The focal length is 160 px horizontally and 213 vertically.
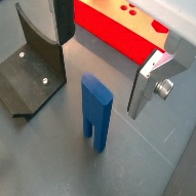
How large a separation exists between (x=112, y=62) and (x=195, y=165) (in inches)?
7.52

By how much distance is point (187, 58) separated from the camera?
95 millimetres

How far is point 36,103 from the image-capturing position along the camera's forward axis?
0.27 meters

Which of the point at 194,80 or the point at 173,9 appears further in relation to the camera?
the point at 194,80

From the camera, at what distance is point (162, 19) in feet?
0.27

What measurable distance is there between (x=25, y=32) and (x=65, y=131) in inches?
6.92

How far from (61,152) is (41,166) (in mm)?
33

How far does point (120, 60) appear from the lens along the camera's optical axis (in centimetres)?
33.0

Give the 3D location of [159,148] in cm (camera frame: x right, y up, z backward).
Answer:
(9.5, -5.9, -25.3)

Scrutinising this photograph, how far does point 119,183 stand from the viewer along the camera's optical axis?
22.7cm

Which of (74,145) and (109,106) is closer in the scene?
(109,106)

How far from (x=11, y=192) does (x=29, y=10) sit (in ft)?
1.07

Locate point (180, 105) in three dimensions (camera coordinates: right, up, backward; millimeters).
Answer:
(146, -10, -289)

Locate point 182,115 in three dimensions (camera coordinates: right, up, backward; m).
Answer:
(0.144, -0.022, -0.280)

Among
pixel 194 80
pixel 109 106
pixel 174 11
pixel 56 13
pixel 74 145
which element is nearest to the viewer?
pixel 174 11

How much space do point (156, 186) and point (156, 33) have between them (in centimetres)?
19.4

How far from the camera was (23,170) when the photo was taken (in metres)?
0.23

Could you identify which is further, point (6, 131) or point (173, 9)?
point (6, 131)

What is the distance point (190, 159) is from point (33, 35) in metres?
0.30

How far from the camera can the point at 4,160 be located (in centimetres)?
23.2

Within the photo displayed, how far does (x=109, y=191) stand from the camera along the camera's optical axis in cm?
22.1

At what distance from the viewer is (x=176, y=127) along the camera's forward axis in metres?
0.27

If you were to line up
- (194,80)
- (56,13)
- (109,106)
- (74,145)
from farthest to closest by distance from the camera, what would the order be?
1. (194,80)
2. (74,145)
3. (109,106)
4. (56,13)
